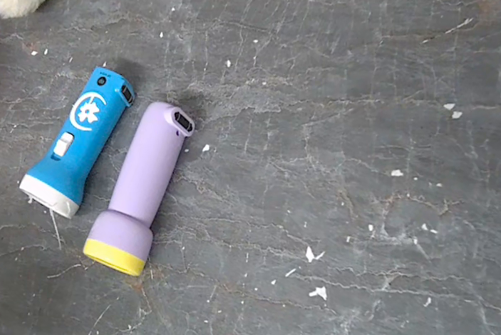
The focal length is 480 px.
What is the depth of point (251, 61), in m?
0.38
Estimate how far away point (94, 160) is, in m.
0.39
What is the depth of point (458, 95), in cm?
31.3
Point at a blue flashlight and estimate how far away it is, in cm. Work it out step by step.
Position in the image: (58, 175)
Opposite edges: (44, 204), (120, 75)
Size in pixels = √((120 − 44)² + (204 − 75)²) = 150 px
Physical size ≈ 11.3 cm
Depth = focal length × physical size ÷ size in pixels = 480 × 11.3 ÷ 150 = 36.2 cm
